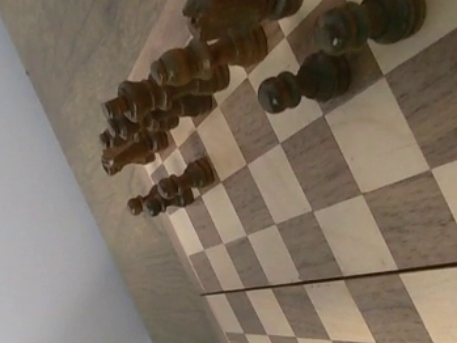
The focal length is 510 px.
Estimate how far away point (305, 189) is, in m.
0.200
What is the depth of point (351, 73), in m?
0.155
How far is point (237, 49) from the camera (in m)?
0.181
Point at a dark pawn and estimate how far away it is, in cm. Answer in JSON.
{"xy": [324, 77], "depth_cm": 15.4}
